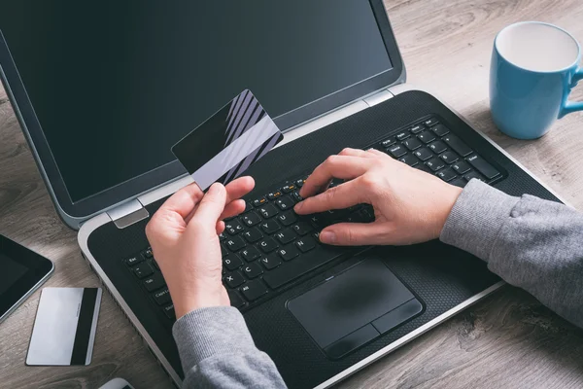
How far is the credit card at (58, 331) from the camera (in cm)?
79.6
